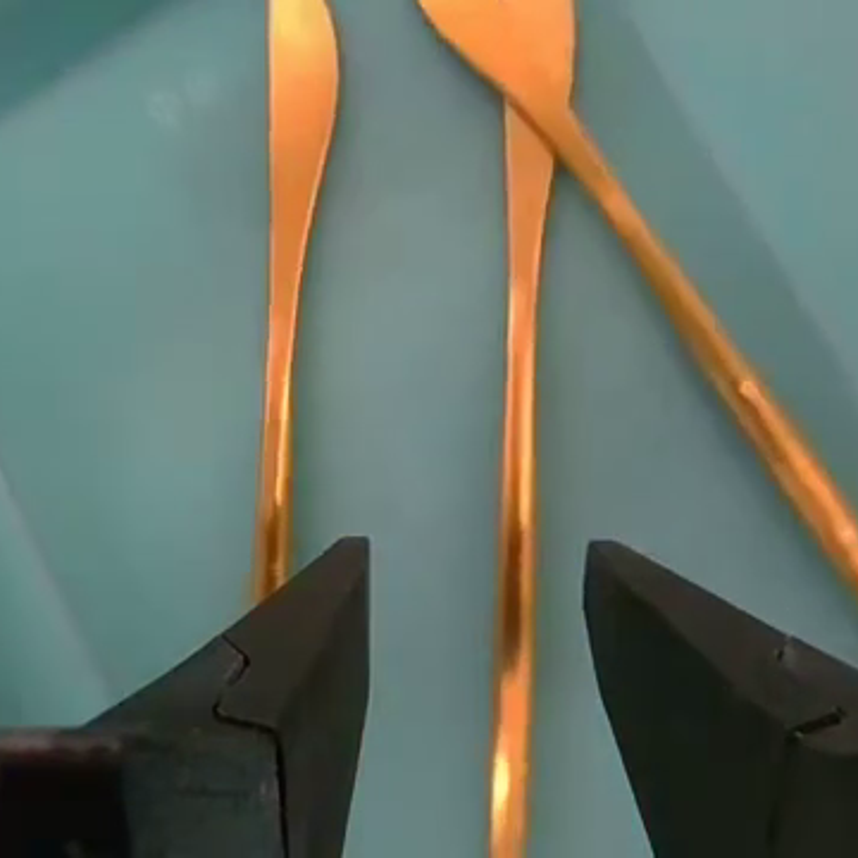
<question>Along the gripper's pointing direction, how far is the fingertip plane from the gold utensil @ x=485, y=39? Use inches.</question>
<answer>3.0</answer>
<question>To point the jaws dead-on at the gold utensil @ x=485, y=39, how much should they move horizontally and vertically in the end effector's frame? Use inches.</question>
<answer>0.2 right and 3.1 up</answer>
